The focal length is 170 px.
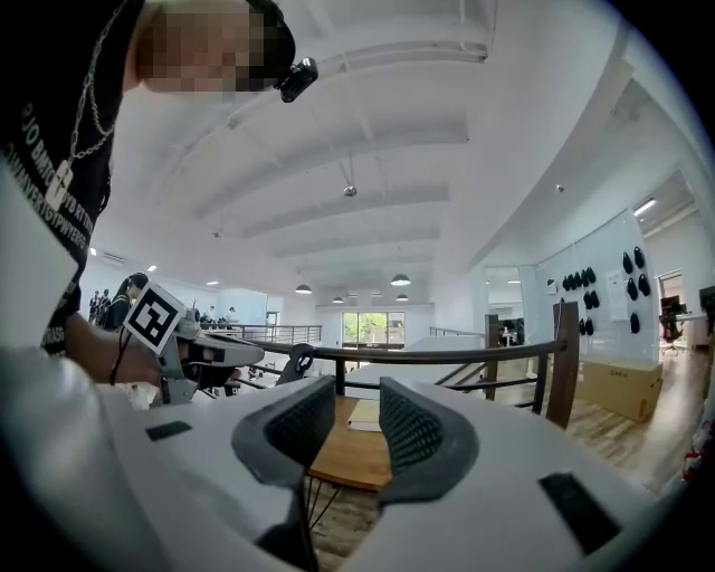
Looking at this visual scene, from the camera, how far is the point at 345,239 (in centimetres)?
465.9

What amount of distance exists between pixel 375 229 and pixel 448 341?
3162 millimetres

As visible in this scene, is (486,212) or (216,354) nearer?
(216,354)

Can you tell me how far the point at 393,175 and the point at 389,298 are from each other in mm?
4319

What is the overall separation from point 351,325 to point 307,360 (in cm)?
519.0

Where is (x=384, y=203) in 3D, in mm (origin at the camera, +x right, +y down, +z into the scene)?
(564, -1805, 3238)

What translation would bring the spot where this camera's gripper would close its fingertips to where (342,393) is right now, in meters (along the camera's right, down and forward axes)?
(-0.095, 0.643, 0.938)

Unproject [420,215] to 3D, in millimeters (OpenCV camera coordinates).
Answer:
(1476, -1786, 3628)

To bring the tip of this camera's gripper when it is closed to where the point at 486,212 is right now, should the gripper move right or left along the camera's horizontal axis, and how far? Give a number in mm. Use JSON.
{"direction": "right", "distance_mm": 1579}

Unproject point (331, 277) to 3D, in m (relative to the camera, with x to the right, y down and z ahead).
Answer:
(-0.979, -0.508, 6.231)

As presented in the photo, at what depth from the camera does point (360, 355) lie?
103.5 cm

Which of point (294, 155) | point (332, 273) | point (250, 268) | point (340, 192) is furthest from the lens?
point (332, 273)

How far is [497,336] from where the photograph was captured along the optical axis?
73.89 inches

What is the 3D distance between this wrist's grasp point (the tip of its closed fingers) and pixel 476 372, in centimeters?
268.9

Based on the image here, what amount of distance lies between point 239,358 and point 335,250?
4.994 meters

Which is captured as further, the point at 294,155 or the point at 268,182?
the point at 268,182

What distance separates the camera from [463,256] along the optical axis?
8.825 ft

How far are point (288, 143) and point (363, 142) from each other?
1094mm

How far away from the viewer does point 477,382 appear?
1.909m

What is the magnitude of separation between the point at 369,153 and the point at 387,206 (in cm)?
120.0

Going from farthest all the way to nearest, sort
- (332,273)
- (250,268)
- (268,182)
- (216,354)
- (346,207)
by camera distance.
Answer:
(332,273)
(250,268)
(346,207)
(268,182)
(216,354)

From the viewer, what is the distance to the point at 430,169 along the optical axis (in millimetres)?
2408

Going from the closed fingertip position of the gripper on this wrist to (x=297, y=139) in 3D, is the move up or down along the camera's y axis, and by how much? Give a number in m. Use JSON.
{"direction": "up", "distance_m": 2.226}

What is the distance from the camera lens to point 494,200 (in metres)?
1.431

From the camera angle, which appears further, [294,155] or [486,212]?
[294,155]

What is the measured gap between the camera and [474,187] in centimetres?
182.7

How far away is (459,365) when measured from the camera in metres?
2.044
